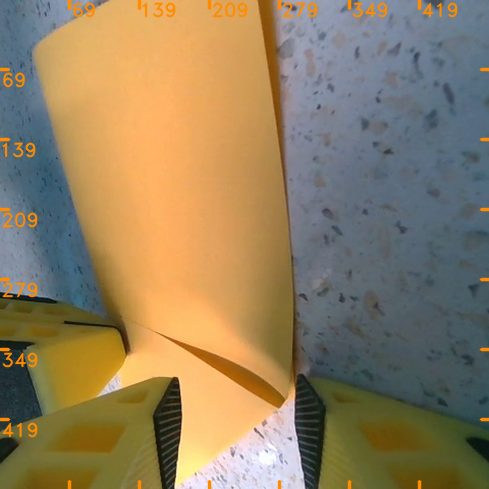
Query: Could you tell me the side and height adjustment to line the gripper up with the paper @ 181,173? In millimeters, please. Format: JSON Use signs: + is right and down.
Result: {"right_mm": -15, "down_mm": -43}
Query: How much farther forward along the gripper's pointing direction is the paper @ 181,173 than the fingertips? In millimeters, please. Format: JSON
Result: {"estimate_mm": 37}
